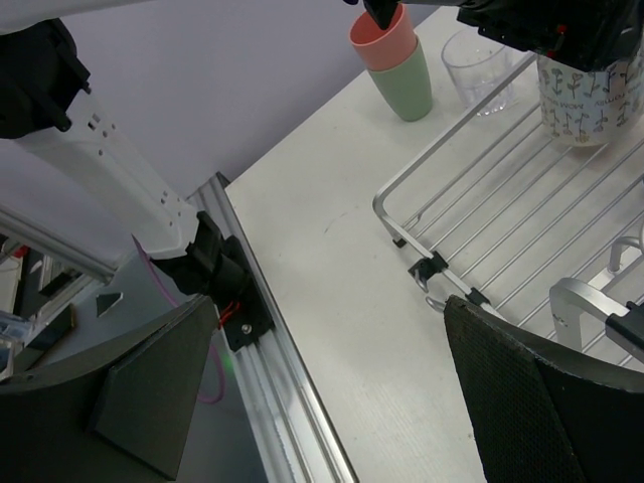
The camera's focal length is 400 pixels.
Q: Which is horizontally closer to the image's right edge, the speckled cream mug at x=591, y=108 or the pink cup at x=383, y=49?
A: the pink cup B: the speckled cream mug
A: B
Q: If the pink cup at x=383, y=49 were moved to the other side of the speckled cream mug at x=591, y=108, which way would it travel in the picture, right or left?
A: left B: right
A: B
